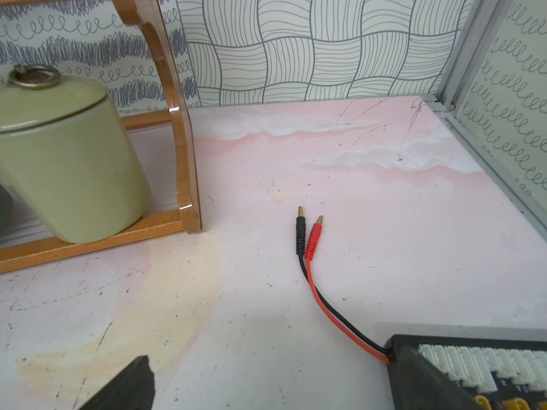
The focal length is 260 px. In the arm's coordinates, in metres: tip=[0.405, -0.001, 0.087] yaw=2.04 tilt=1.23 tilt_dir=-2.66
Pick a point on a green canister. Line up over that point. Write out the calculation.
Green canister: pixel (46, 128)
Going straight down, the gripper lands at: (276, 408)
Gap right in the picture: about -0.126 m
Gap up in the picture: about 0.100 m
Picture right, in the arm's axes = (cos(yaw), sin(yaw)) = (cos(2.04), sin(2.04)) = (-0.452, 0.892)
Picture up, in the arm's axes = (-sin(yaw), cos(yaw)) = (-0.892, -0.452)
Move = gap right * picture right + gap up * picture up = -0.126 * (-0.452, 0.892) + 0.100 * (-0.892, -0.452) = (-0.032, -0.158) m
New position = tip + move = (0.405, -0.001) + (-0.032, -0.158) = (0.373, -0.159) m
Length of the move = sqrt((-0.032)^2 + (-0.158)^2) = 0.161 m
Lined up before moving (within 0.02 m)? 0.161 >= 0.02, so no
